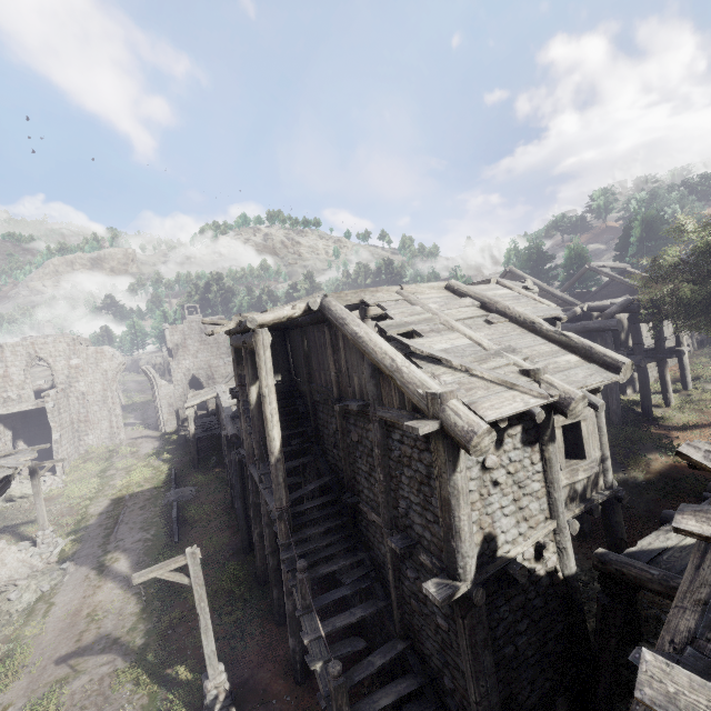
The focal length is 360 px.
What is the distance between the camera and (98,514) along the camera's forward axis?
2148 centimetres

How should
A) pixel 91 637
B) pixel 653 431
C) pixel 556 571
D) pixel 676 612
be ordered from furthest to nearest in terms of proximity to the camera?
pixel 653 431 → pixel 91 637 → pixel 556 571 → pixel 676 612

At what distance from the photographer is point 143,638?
495 inches

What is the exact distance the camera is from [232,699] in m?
10.0

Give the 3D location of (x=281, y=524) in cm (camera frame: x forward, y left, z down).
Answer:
(1004, 209, 478)

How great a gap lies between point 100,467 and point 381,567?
29.1 meters

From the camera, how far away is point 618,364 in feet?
26.2

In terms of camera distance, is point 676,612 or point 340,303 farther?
point 340,303

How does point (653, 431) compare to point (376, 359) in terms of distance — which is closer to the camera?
point (376, 359)

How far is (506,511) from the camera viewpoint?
698cm

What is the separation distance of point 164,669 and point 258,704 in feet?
12.1

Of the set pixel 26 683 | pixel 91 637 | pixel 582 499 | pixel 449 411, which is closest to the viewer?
pixel 449 411

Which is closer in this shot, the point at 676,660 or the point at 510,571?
the point at 676,660

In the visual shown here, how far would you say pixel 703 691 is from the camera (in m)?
2.72

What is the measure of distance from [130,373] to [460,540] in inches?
3446

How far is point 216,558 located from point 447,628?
1331 cm

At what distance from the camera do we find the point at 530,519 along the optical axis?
7250 mm

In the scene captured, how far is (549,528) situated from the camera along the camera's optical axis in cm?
734

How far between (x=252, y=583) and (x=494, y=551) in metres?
12.0

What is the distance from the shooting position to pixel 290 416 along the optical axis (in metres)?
13.7

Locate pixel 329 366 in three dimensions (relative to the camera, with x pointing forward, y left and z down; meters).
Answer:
(11.20, 0.82, 0.33)

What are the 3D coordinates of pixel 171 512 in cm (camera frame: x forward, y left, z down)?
(2116, 1094, 936)

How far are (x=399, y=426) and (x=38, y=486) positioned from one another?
20708 mm
